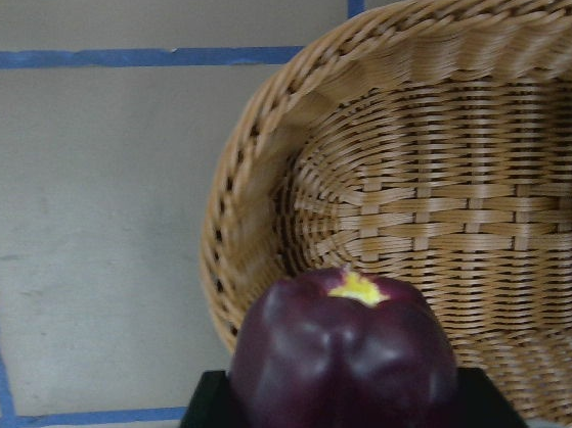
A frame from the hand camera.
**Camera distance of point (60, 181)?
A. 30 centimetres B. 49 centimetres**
A

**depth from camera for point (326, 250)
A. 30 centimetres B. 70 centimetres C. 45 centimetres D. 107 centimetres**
A

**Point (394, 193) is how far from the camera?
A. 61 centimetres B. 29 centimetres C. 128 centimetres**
B

